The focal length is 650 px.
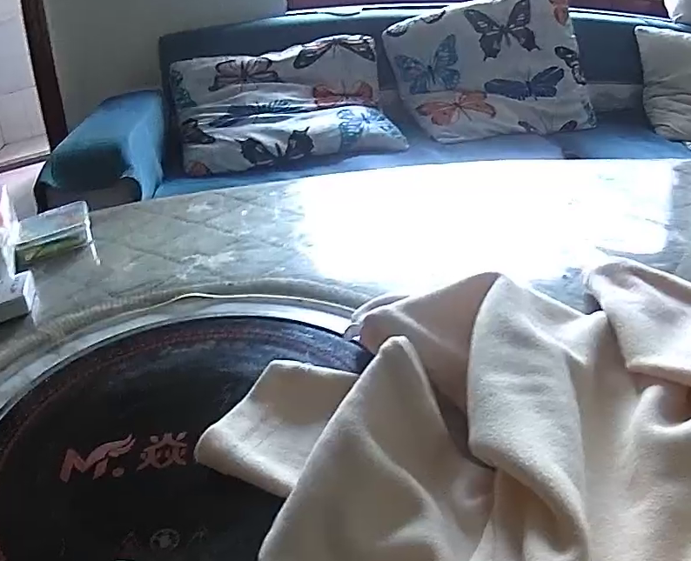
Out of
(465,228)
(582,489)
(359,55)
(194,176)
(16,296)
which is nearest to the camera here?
(582,489)

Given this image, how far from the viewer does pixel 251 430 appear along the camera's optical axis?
0.274m

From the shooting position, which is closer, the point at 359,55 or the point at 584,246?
the point at 584,246

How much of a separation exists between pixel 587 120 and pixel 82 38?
64.64 inches

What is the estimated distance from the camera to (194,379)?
330 millimetres

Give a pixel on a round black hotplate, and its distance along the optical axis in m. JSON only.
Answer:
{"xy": [126, 486], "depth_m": 0.263}

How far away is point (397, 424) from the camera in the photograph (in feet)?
0.803

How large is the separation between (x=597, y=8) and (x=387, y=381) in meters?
2.546

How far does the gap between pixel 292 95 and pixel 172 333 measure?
5.103 ft

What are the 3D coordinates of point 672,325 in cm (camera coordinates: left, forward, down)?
(-15.9, 28.8, 1.6)

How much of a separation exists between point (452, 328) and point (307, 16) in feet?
6.147

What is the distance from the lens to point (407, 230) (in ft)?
1.549

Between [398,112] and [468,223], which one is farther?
[398,112]

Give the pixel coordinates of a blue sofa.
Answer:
[526,147]

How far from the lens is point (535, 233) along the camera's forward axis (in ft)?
1.496

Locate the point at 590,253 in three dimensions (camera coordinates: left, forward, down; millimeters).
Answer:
(-168, 427, -23)

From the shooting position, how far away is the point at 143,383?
33.1cm

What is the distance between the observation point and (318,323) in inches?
14.57

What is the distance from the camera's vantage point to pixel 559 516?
176 millimetres
